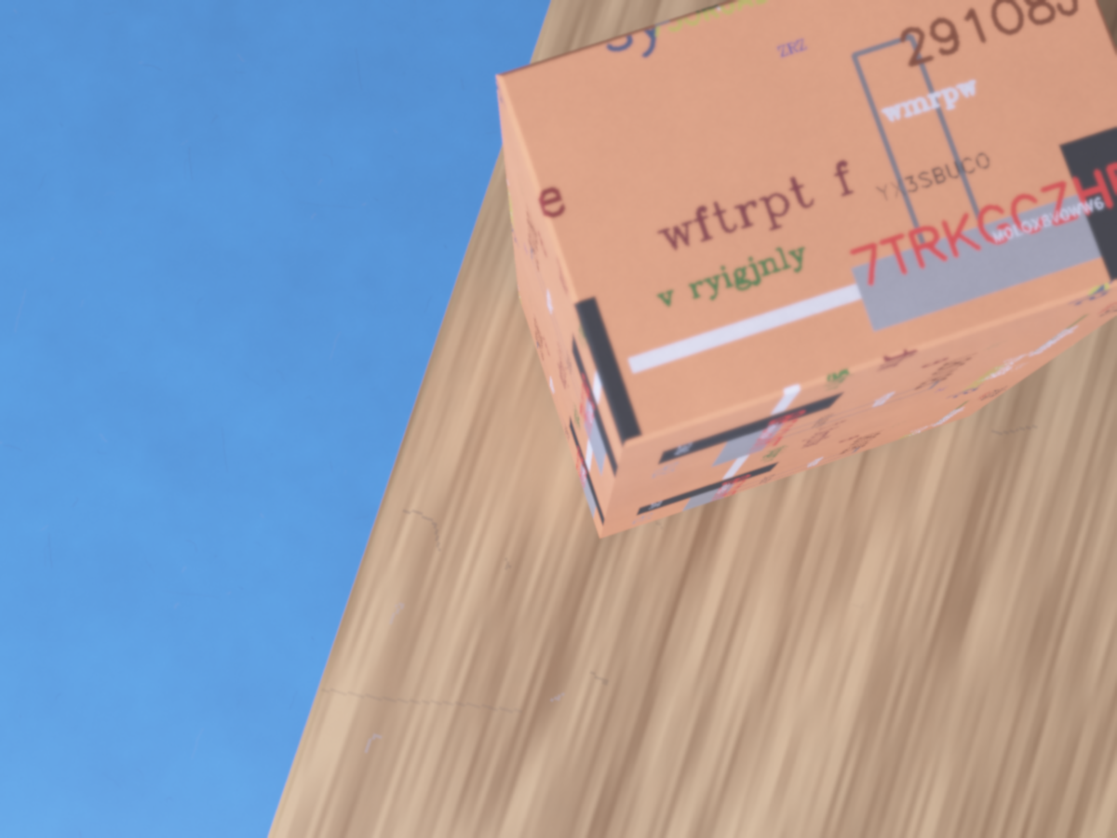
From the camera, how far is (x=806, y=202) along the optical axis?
0.290 meters

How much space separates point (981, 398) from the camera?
1.353 ft

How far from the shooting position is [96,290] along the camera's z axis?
1264 millimetres

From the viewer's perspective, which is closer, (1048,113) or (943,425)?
(1048,113)

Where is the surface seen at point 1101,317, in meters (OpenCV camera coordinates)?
(0.094, -0.017, 0.329)

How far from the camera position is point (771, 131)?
29.2 centimetres

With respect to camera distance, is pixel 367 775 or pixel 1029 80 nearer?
pixel 1029 80

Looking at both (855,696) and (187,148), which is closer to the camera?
(855,696)

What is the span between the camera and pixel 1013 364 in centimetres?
36.0

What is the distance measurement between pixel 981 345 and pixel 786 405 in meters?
0.035

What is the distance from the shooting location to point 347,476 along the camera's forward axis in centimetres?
124.6

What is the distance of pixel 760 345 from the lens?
0.942 ft

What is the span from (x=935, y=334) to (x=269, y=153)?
3.395 feet

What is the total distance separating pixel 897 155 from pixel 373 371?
980 millimetres

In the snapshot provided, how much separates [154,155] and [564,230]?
3.396 ft

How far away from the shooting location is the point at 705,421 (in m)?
0.286

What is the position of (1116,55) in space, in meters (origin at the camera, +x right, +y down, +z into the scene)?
(0.086, -0.056, 0.294)
